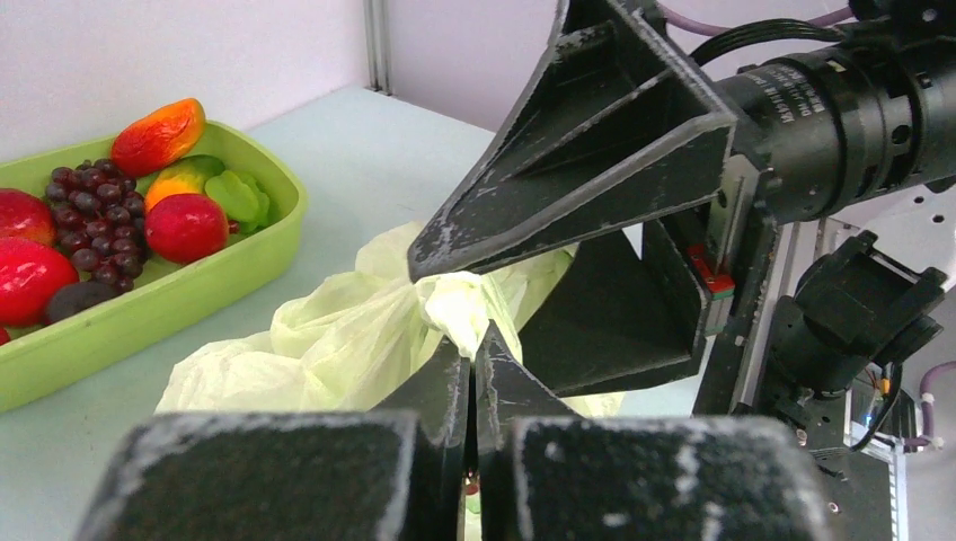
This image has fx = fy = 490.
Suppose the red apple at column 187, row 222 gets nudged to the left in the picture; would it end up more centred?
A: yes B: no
B: no
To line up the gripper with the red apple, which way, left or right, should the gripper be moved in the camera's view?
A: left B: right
A: left
